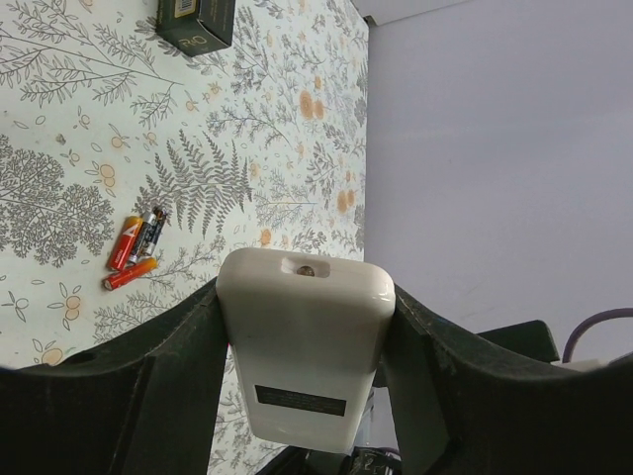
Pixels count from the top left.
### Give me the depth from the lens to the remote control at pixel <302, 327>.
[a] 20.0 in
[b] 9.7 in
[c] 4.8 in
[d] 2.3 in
[c] 4.8 in

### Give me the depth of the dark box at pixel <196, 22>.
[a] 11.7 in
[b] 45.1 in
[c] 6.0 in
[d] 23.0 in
[a] 11.7 in

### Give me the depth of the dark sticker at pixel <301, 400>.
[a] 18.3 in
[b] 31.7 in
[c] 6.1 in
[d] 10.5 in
[c] 6.1 in

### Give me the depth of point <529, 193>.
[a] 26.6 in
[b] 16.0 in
[a] 26.6 in

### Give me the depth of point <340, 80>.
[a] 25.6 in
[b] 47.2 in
[a] 25.6 in

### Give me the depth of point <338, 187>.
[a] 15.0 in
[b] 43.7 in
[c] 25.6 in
[c] 25.6 in

